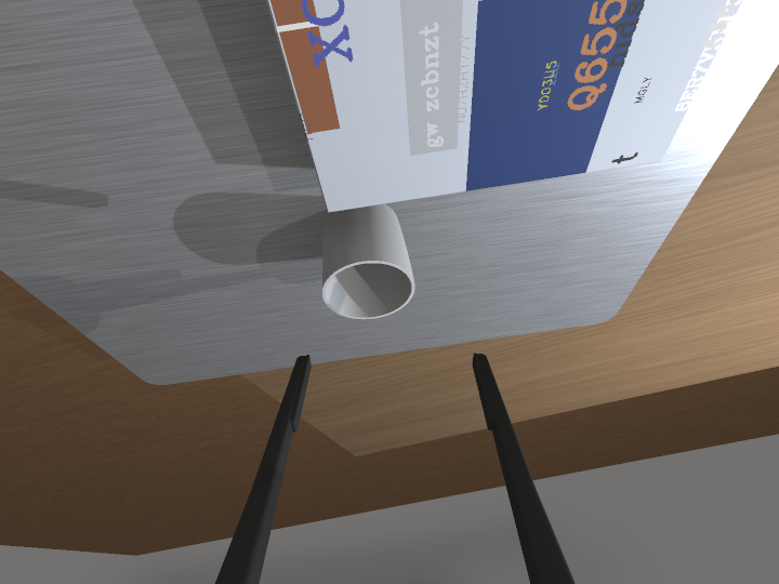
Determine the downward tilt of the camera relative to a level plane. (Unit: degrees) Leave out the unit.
38
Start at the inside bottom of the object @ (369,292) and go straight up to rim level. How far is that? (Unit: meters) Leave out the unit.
0.05
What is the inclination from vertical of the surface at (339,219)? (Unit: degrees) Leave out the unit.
4
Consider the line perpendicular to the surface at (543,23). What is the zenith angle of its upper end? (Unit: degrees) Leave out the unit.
0
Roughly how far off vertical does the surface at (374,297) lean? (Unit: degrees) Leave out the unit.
1
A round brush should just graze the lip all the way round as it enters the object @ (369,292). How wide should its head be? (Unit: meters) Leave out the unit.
0.05
